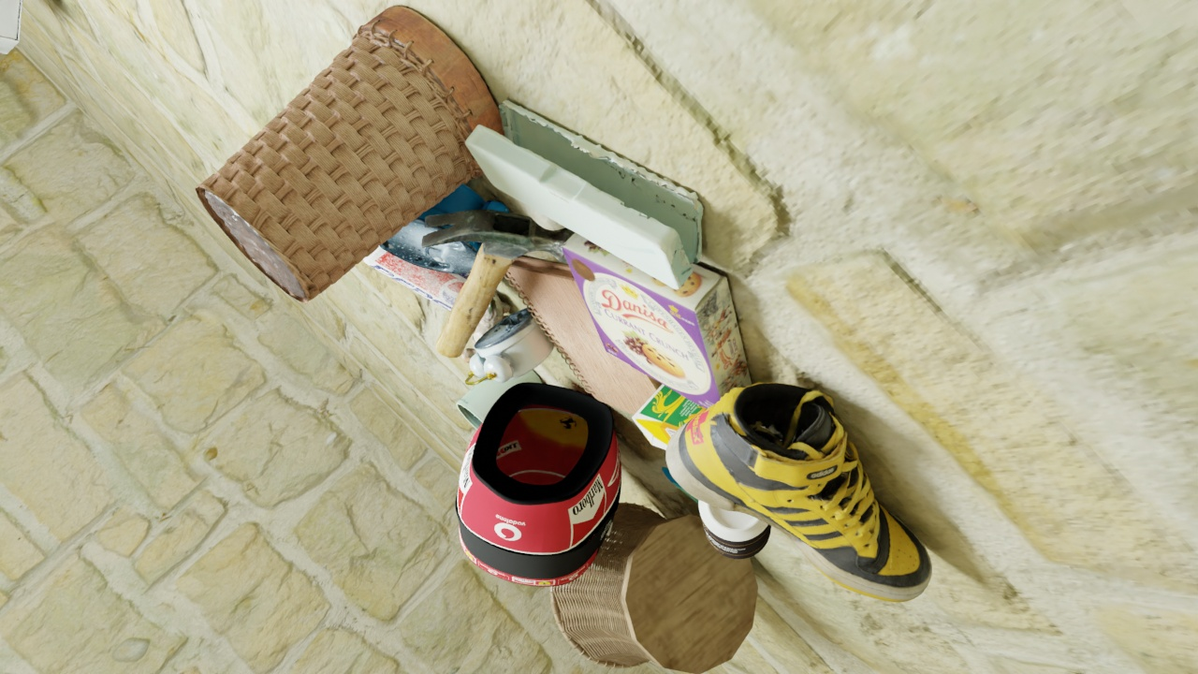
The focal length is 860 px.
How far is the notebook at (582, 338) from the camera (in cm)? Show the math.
Opposite edges: (517, 259), (638, 409)
Real span ≈ 20.2 cm
Apparent span = sqrt((638 - 517)^2 + (409 - 259)^2) = 193 px
Depth = focal length * real span / apparent span = 860 * 20.2 / 193 = 90.0 cm
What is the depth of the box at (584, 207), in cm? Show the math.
Opposite edges: (467, 138), (701, 253)
Real span ≈ 19.5 cm
Apparent span = sqrt((701 - 467)^2 + (253 - 138)^2) = 261 px
Depth = focal length * real span / apparent span = 860 * 19.5 / 261 = 64.3 cm
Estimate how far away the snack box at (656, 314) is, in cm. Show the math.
Opposite edges: (565, 259), (747, 362)
Real span ≈ 17.4 cm
Apparent span = sqrt((747 - 565)^2 + (362 - 259)^2) = 209 px
Depth = focal length * real span / apparent span = 860 * 17.4 / 209 = 71.6 cm
